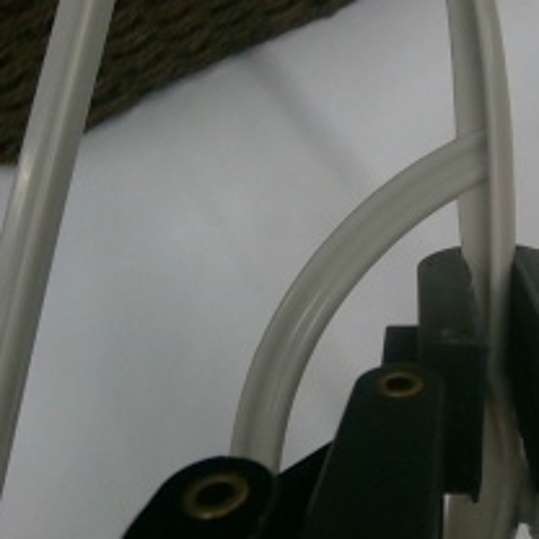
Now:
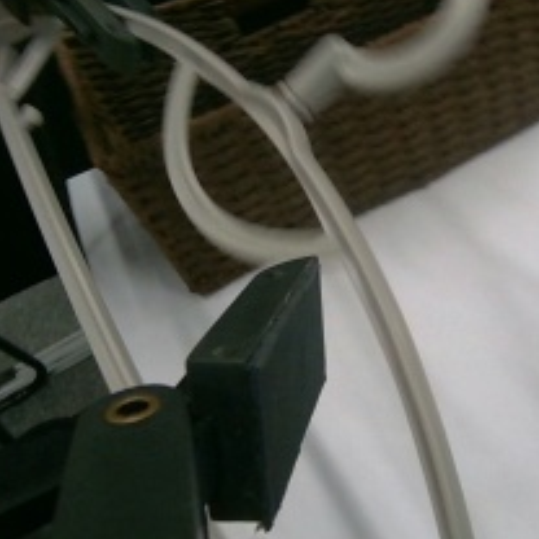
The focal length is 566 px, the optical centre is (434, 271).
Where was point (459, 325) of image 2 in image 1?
hidden
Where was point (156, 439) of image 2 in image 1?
on the gripper
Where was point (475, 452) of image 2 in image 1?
hidden
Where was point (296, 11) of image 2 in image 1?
out of view
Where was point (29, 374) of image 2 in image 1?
out of view
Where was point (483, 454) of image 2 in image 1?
hidden
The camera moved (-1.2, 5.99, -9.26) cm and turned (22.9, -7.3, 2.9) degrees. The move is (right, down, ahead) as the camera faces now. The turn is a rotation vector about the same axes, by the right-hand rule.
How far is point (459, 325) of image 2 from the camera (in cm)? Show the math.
In image 1: hidden, so can't triangulate
Depth: about 34.8 cm
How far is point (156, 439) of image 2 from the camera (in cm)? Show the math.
In image 1: it moves with the camera, so can't triangulate
Depth: about 6.3 cm
